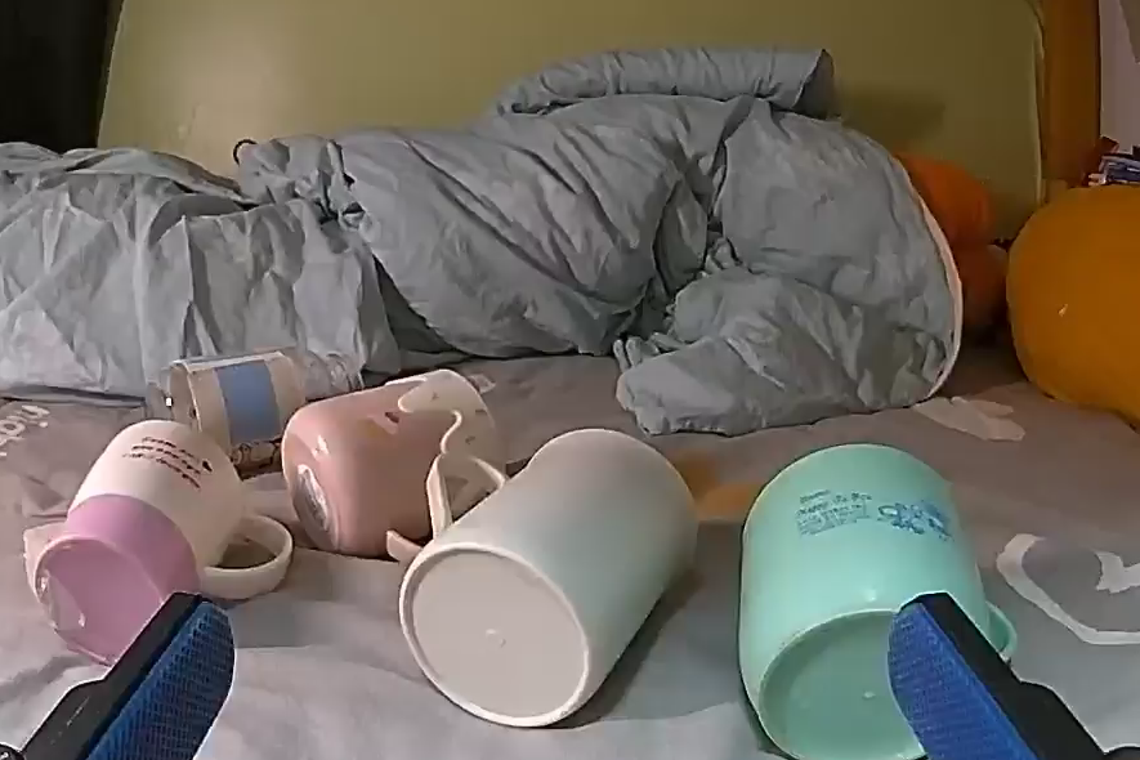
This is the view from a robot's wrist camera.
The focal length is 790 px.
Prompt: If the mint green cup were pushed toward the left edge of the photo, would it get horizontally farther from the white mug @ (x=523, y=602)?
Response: no

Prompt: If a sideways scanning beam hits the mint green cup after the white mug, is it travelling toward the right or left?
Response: right

